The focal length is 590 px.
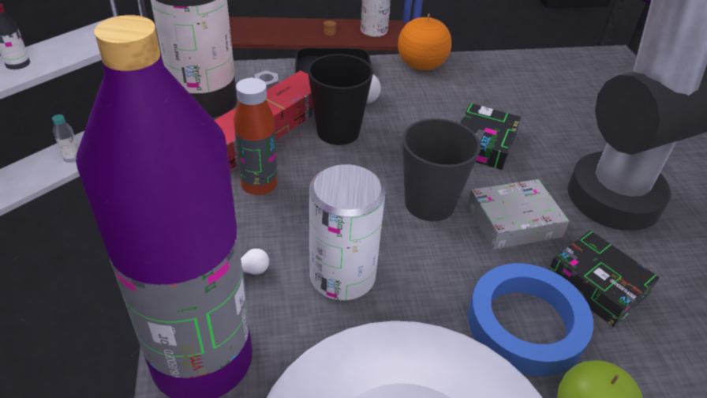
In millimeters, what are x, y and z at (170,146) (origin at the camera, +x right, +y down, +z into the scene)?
(-101, -29, 326)

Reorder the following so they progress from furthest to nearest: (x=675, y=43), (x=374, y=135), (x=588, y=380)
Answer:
(x=374, y=135) → (x=675, y=43) → (x=588, y=380)

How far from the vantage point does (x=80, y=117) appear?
191.2 centimetres

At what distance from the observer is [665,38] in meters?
0.543

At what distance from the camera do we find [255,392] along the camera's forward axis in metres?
0.496

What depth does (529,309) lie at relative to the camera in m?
0.572

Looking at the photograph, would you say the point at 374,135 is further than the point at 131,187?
Yes

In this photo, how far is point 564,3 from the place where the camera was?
8.770 feet

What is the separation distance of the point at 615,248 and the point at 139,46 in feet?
1.621

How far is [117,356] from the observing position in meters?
1.288

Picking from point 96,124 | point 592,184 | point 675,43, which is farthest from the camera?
point 592,184

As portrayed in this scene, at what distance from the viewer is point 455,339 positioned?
0.520 m

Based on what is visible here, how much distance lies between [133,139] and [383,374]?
0.982ft

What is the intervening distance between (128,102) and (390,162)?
1.458 feet

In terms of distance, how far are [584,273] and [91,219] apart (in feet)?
4.503

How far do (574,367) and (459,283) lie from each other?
14.5cm

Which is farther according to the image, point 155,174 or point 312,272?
point 312,272

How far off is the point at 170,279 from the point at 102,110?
0.116m

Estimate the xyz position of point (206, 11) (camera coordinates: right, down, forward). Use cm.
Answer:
(-17.0, -21.6, 67.9)

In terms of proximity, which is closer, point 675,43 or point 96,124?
point 96,124

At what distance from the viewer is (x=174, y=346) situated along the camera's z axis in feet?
1.405

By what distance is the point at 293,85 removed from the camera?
77.1 centimetres

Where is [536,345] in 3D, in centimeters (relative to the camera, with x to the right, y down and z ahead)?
(16.0, 12.8, 51.4)
